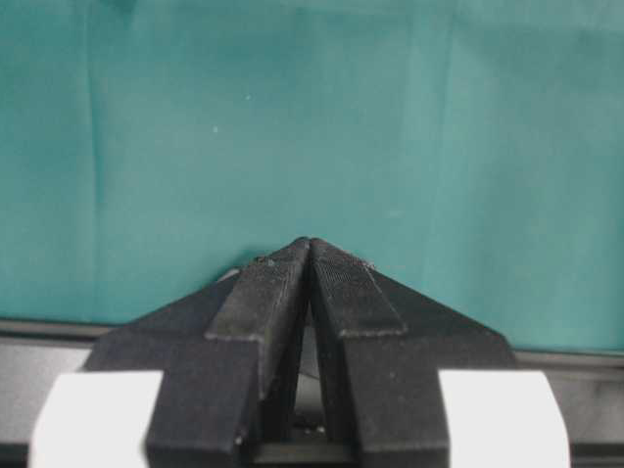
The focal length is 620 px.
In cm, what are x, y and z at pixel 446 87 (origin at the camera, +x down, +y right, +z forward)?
(-6.9, 6.3, 29.2)

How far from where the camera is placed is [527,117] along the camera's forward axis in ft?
0.978

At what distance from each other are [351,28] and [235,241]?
0.113 m

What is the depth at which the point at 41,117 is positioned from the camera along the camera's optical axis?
283 millimetres

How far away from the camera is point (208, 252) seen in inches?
11.84

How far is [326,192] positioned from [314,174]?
0.010 m

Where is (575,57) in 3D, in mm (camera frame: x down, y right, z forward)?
(-83, 124, 293)

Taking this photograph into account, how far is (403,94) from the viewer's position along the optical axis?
11.48 inches

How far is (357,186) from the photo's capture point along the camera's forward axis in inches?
11.79

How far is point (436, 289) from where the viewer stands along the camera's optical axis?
314 mm

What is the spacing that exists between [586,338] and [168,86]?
9.61 inches

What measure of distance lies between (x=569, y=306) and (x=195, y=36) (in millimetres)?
227

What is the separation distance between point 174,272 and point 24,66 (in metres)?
0.117

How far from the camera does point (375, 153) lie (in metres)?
0.297

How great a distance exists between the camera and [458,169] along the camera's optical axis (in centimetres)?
30.1

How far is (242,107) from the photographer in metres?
0.287

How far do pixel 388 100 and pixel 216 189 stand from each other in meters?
0.091

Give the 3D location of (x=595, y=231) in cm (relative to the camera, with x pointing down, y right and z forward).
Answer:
(-0.1, 14.1, 31.2)
